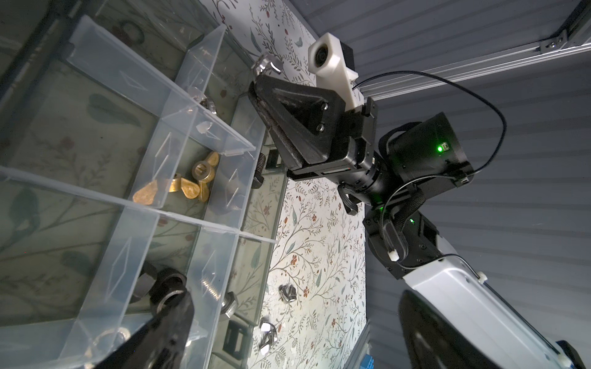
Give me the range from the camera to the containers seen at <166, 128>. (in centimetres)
16.0 centimetres
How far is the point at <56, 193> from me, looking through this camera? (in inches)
5.1 inches
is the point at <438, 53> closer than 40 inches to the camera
yes
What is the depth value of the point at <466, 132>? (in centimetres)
57.0 centimetres
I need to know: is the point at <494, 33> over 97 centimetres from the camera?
no
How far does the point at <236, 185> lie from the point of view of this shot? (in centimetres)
19.4 centimetres
